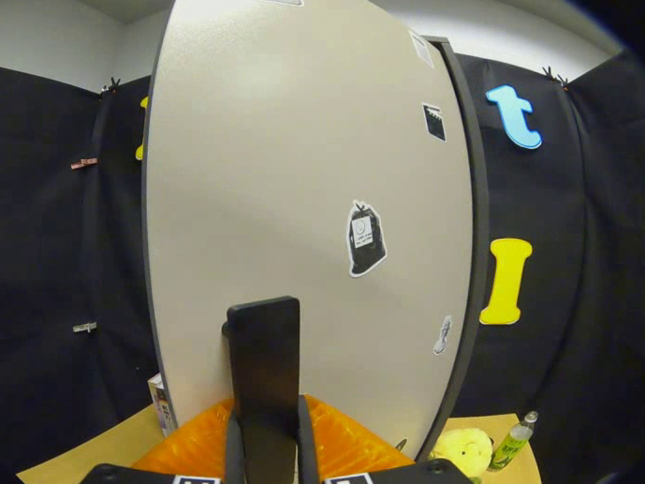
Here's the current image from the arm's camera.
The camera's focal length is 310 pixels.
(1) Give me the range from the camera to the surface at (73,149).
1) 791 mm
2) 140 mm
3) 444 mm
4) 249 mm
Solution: 1
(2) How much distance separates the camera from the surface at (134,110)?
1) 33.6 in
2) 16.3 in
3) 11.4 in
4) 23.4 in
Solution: 1
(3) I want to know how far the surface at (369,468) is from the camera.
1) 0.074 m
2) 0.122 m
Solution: 1
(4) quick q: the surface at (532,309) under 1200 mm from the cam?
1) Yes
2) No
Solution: 1
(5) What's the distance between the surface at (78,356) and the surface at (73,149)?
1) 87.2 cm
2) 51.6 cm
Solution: 1
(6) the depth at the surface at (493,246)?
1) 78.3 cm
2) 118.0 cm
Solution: 1
